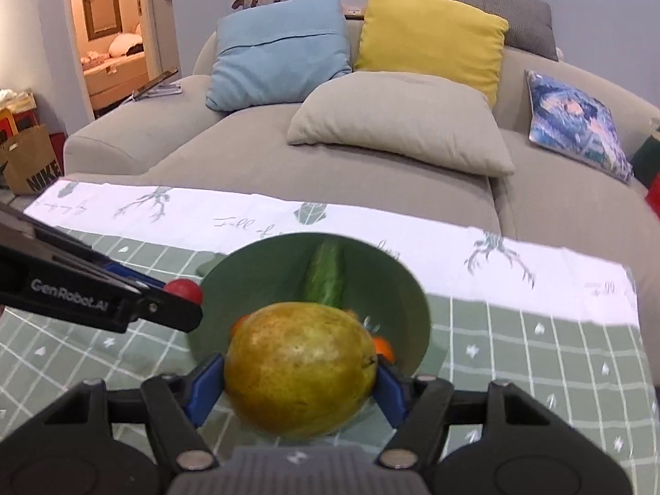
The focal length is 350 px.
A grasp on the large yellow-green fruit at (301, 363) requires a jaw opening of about 54 mm.
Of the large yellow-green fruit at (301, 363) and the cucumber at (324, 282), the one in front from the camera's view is the large yellow-green fruit.
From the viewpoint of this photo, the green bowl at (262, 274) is 355 mm away.
